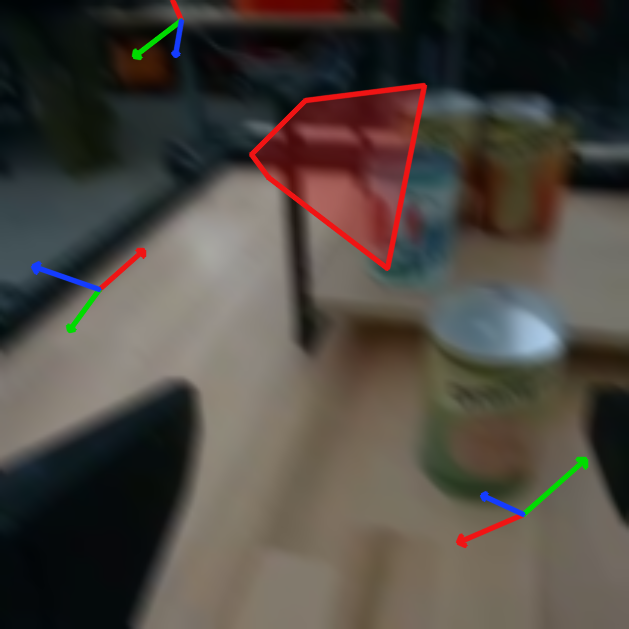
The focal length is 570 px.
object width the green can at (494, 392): 6.1 centimetres
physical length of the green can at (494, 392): 11.4 centimetres
